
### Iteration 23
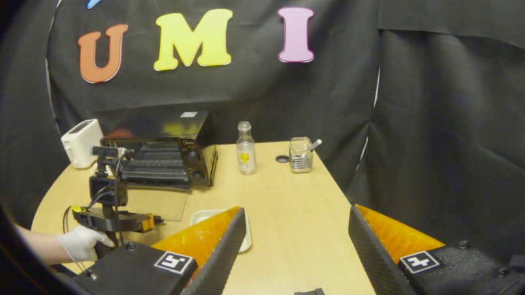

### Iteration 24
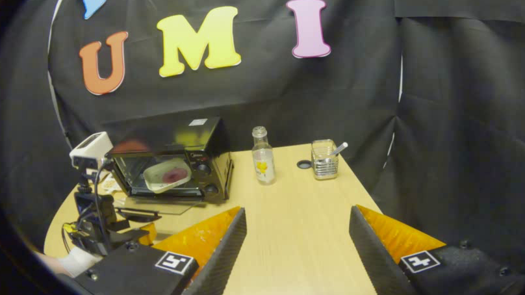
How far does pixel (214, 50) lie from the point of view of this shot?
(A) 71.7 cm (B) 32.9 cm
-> A
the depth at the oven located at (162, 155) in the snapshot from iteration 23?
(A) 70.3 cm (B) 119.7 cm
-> A
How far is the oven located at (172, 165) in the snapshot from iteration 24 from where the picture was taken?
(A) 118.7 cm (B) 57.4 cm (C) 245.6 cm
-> B
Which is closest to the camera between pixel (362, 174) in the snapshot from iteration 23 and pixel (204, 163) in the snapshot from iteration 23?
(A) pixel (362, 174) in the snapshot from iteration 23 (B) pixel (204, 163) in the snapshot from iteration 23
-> B
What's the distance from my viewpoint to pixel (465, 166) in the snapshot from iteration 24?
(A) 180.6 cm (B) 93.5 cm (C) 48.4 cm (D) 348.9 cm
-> C
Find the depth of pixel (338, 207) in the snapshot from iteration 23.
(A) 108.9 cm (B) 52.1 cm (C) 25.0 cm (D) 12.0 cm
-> B
